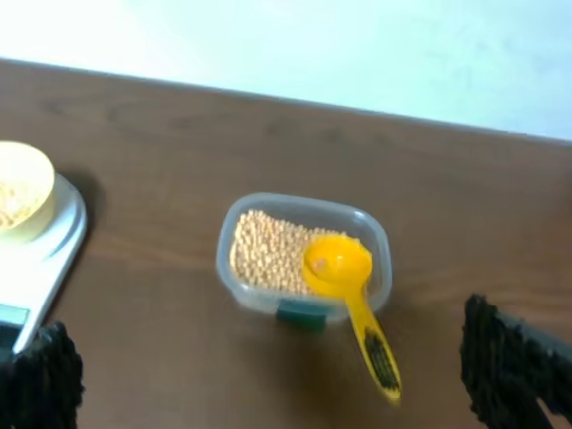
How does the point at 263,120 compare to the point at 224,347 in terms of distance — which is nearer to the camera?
the point at 224,347

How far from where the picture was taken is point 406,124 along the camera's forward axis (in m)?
0.646

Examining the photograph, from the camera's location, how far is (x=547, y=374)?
70mm

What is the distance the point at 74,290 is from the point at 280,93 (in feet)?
1.414

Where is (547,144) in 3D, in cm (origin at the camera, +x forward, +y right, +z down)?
(67.4, 43.4, -11.6)

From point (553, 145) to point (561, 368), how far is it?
739 mm

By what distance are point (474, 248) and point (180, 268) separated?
357mm

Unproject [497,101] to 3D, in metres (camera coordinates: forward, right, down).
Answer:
(0.634, 0.333, -0.178)

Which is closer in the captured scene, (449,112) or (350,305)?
(350,305)

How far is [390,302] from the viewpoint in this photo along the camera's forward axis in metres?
0.425

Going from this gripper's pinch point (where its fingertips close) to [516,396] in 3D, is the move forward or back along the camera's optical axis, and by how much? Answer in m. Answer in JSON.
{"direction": "back", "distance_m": 0.021}

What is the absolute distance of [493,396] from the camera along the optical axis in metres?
0.080

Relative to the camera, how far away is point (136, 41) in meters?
0.573

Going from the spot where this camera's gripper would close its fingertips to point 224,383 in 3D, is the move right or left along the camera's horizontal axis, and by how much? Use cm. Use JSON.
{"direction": "left", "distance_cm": 4.8}

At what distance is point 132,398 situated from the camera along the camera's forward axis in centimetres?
32.0

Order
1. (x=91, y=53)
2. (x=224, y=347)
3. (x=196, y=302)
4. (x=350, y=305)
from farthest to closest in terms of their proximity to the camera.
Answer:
(x=91, y=53) → (x=196, y=302) → (x=224, y=347) → (x=350, y=305)

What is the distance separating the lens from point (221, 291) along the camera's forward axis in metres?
0.398

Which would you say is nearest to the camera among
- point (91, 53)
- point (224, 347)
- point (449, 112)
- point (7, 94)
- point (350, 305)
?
point (350, 305)

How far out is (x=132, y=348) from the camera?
1.135ft

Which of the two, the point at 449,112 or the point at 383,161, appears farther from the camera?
the point at 449,112

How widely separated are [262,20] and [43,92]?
347 mm

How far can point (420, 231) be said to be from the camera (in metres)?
0.499

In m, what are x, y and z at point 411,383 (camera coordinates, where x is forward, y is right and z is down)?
(0.371, 0.117, 0.158)

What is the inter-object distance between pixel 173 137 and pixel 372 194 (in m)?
0.286

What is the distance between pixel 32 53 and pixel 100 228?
0.384m

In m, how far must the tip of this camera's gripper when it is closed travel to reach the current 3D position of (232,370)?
0.280

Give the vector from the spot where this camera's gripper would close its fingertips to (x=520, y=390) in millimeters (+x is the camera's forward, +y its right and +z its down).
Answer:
(-21, 50, -2)
